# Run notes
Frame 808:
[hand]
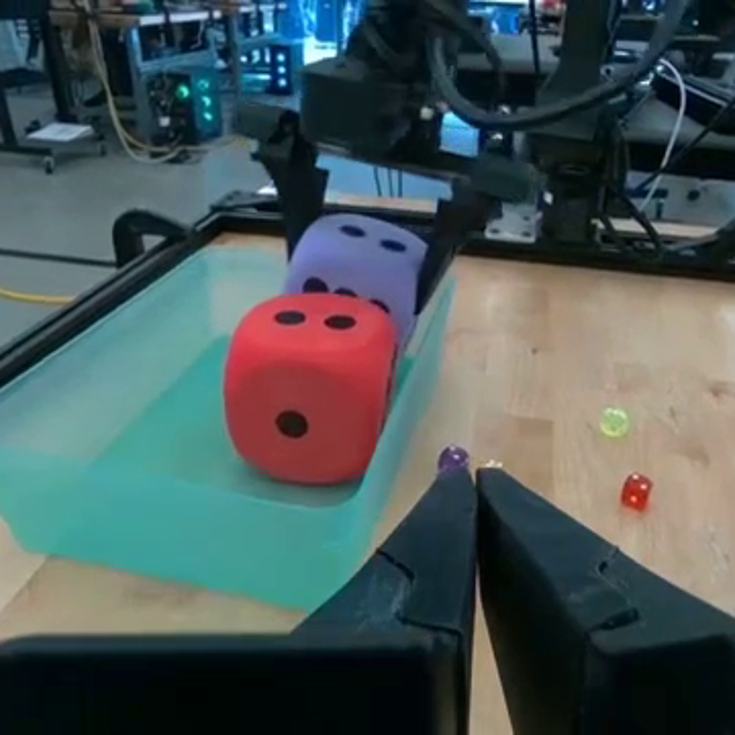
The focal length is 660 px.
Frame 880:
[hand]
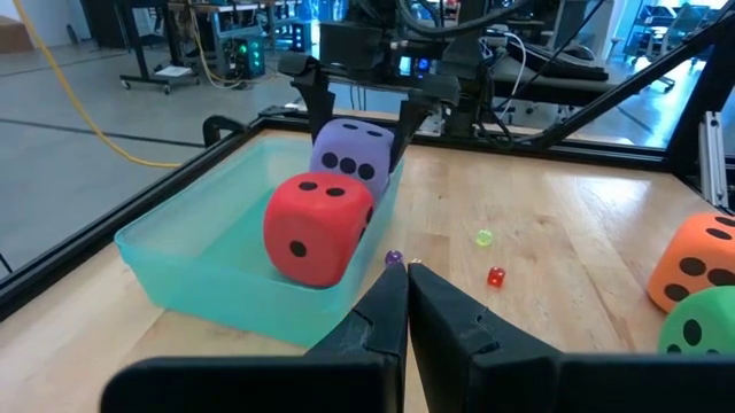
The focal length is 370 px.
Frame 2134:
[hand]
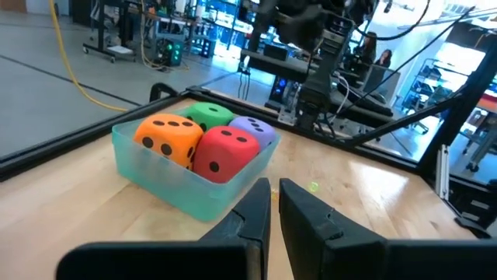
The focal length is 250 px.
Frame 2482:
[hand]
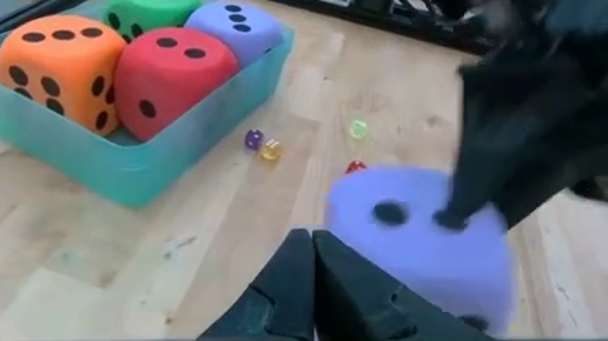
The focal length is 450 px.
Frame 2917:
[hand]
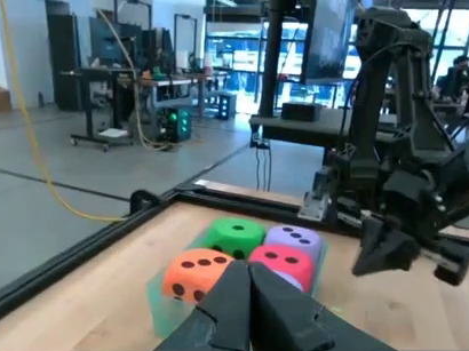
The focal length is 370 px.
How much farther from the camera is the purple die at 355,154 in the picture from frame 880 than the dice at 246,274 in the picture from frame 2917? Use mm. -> 256 millimetres.
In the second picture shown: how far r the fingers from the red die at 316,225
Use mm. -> Around 195 millimetres.
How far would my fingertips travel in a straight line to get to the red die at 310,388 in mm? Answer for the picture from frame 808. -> Around 207 millimetres.
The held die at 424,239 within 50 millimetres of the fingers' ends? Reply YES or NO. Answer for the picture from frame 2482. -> NO.
